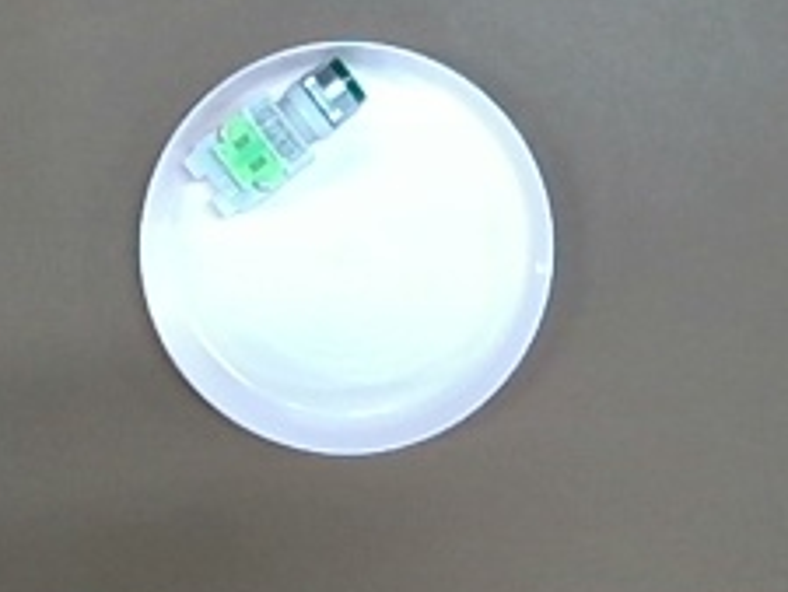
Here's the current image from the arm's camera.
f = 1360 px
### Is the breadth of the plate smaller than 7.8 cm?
no

